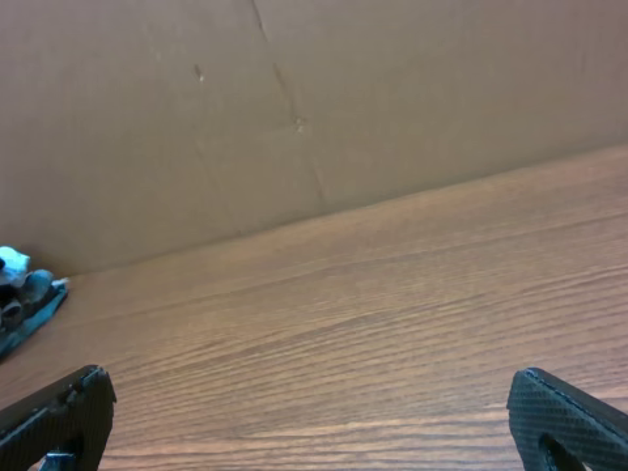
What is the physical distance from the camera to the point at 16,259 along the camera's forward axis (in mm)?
583

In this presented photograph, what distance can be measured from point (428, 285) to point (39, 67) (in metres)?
0.577

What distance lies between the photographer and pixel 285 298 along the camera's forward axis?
48.1cm

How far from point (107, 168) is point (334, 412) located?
512mm

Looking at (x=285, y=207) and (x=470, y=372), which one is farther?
(x=285, y=207)

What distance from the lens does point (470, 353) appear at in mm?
330

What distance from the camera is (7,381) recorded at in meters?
0.504

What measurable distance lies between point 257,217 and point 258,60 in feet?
0.762

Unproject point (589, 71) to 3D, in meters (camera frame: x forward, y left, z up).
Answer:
(0.535, -0.349, 0.208)

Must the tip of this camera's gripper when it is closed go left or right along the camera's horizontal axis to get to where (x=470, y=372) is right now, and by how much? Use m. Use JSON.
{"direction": "right", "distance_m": 0.117}

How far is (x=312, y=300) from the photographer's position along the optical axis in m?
0.461

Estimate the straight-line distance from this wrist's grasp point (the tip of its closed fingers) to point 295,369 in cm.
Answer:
29.2

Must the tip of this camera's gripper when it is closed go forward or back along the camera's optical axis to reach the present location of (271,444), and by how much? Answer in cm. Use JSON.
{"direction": "forward", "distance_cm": 21.7}

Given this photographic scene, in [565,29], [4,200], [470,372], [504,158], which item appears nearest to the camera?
[470,372]

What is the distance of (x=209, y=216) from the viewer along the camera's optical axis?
67.0 cm

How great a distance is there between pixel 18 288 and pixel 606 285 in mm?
696

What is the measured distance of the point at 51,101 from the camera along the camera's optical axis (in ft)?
1.930

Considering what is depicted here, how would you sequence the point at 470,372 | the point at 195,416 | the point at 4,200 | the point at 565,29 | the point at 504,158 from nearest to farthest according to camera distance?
the point at 470,372 → the point at 195,416 → the point at 565,29 → the point at 504,158 → the point at 4,200

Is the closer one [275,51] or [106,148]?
[275,51]

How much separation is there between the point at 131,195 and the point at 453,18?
20.41 inches

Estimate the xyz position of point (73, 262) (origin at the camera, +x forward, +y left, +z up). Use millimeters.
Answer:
(733, 419, -47)

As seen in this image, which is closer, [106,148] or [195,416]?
[195,416]

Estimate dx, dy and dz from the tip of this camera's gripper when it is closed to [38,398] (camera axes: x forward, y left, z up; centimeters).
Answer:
(-2.2, 4.7, 0.6)

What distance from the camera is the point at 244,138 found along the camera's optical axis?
1.984ft

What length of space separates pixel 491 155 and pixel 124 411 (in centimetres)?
54.6

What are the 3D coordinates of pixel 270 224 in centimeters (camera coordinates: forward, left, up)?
(67.3, 7.0, 1.8)

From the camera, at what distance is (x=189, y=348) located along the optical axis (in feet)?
1.480
